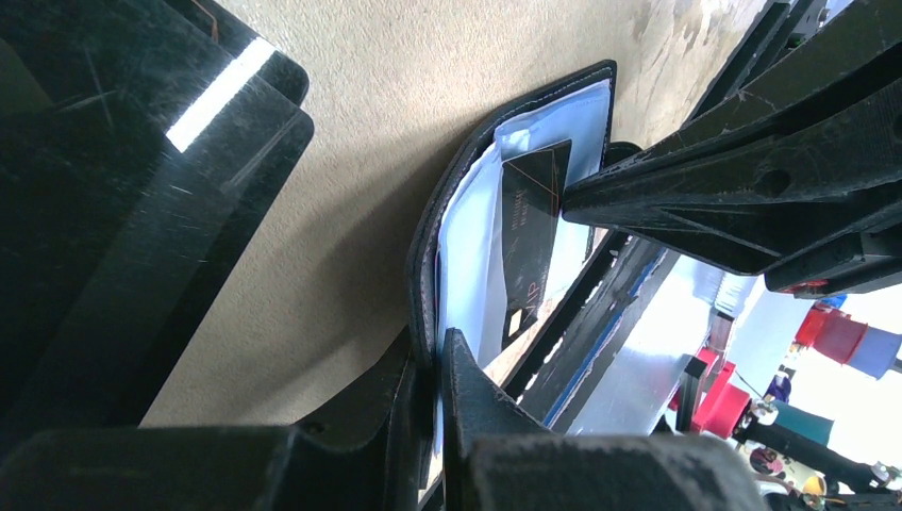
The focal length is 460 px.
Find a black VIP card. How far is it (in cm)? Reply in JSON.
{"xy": [534, 172], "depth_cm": 16.6}
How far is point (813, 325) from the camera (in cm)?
234.1
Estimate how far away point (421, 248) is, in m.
0.12
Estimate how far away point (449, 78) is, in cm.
13.1
